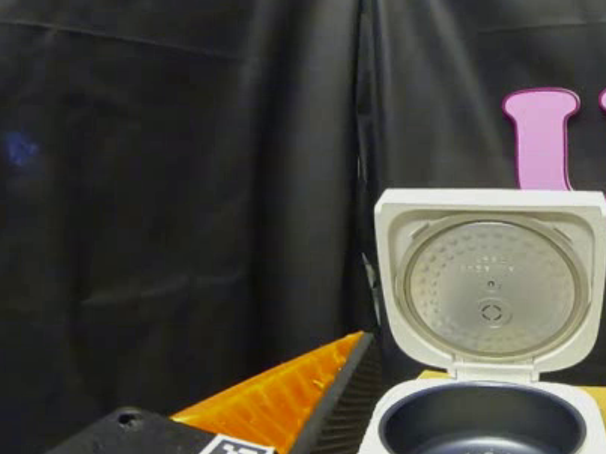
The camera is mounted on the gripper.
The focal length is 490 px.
Between the spot at pixel column 274, row 320 and the dark inner pot at pixel column 481, row 429, the object deeper in the scene is the spot at pixel column 274, row 320.
In the real scene, the dark inner pot at pixel column 481, row 429 and the spot at pixel column 429, row 104 are separated by 26.7 in, point to point.
Comparing the spot at pixel column 193, row 32 and the spot at pixel column 325, row 379, the more distant object is the spot at pixel column 193, row 32.
The spot at pixel column 339, row 137 sits 35.6 in from the camera.
When the spot at pixel column 429, row 104 and the spot at pixel column 600, row 83 are compared by distance to the camera, the closer is the spot at pixel column 600, row 83.
The estimated depth of the spot at pixel column 584, row 257 from the camera is 15.2 in.
Straight-line distance, the spot at pixel column 600, row 83 to the spot at pixel column 193, row 32: 26.2 in.
